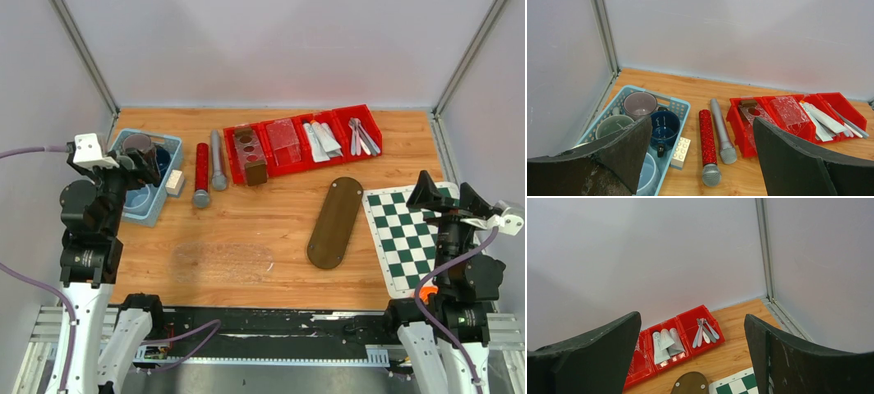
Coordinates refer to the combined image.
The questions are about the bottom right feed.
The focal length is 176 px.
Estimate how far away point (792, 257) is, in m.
0.544
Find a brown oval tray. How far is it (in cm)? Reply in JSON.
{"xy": [690, 385], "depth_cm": 47.5}
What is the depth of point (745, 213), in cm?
64.2
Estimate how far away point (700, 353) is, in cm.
59.5
